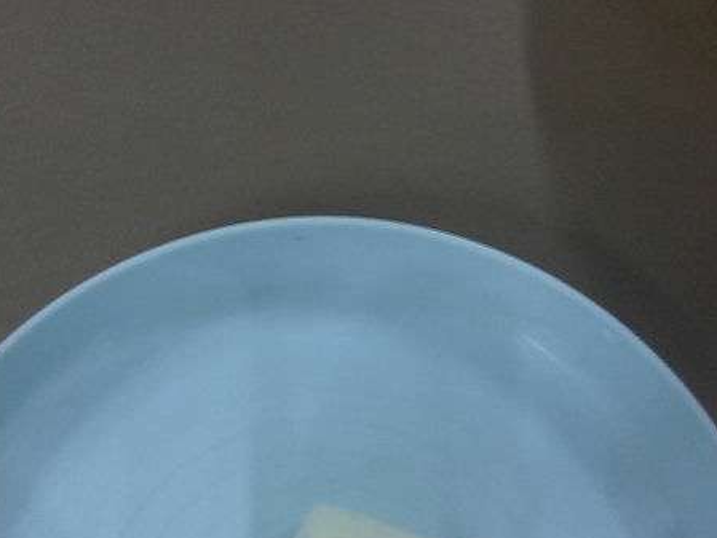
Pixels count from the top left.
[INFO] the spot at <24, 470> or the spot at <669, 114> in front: The spot at <24, 470>.
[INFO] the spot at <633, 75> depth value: 18.2 centimetres.
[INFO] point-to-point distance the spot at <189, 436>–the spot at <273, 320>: 3.2 centimetres.
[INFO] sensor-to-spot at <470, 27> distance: 18.1 centimetres.
